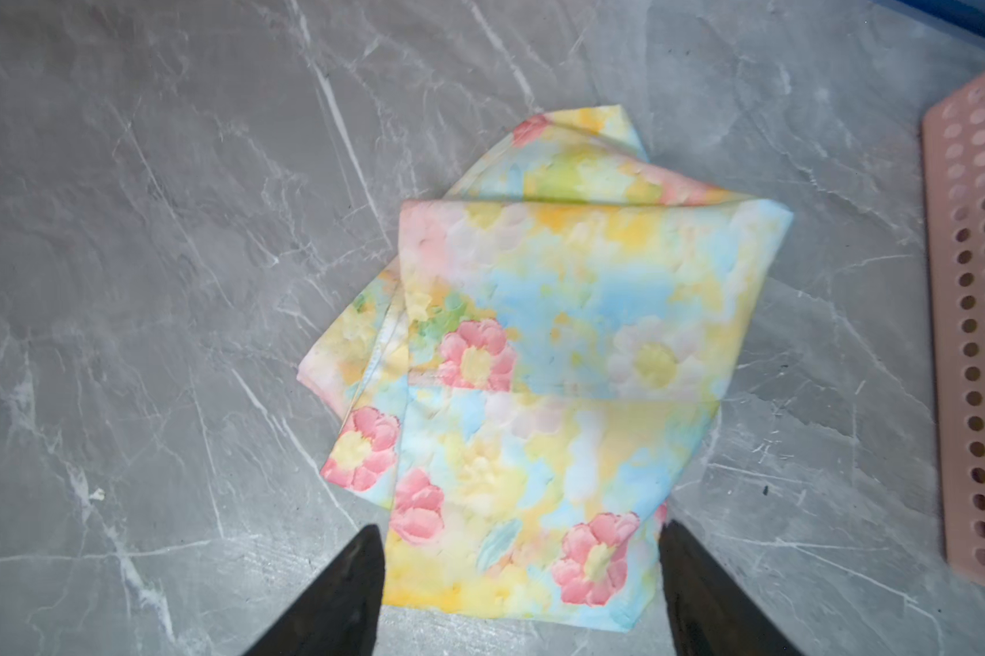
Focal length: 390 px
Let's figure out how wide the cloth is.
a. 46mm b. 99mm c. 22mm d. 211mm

d

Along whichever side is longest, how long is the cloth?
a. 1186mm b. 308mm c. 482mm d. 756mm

b

